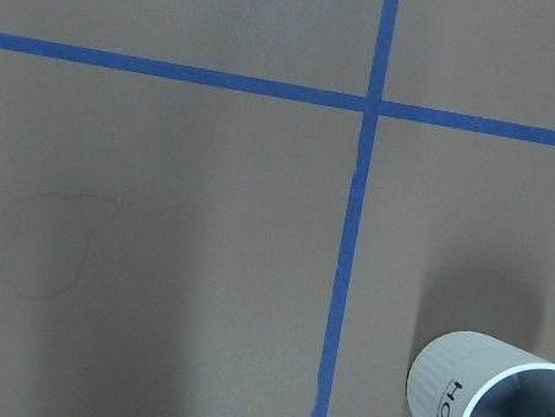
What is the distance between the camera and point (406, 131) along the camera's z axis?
1.211ft

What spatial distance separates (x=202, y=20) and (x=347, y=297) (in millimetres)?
201

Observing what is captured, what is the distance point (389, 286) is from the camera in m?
0.37

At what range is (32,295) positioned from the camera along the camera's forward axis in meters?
0.35

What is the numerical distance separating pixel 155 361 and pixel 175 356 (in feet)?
0.04

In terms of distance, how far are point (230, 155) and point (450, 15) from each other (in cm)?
16.9

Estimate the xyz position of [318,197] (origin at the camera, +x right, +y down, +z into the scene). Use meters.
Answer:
(0.026, -0.007, 0.366)

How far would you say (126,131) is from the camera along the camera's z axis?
1.174 feet

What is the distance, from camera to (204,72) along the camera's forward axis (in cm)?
36.1

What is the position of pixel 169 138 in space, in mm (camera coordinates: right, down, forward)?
(-69, -45, 360)

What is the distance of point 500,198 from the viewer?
0.37 metres

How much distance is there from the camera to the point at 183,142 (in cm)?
36.0

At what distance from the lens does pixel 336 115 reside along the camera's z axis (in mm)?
366

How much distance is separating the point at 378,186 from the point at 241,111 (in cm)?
10.1

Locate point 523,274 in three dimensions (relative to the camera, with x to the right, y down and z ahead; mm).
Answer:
(160, 43, 374)

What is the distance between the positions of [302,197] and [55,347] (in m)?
0.18

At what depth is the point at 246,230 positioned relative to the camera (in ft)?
1.19

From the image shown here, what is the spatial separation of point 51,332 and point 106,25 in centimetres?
19.8
